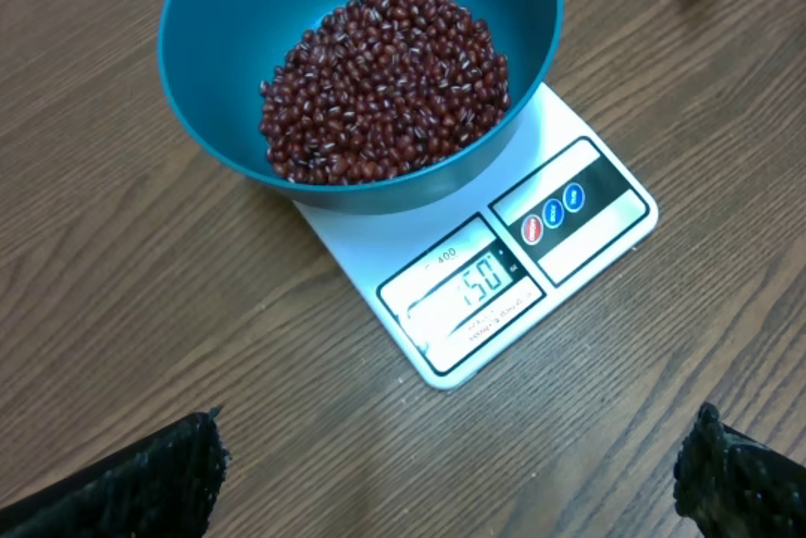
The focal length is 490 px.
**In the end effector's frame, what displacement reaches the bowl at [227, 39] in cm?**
Left 11.2 cm / up 7.0 cm / forward 18.7 cm

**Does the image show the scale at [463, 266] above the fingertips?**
Yes

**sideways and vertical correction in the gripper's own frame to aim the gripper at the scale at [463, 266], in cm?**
Right 0.2 cm / down 3.5 cm

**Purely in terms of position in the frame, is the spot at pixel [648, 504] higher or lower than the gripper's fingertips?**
Lower

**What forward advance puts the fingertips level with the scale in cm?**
15.2 cm

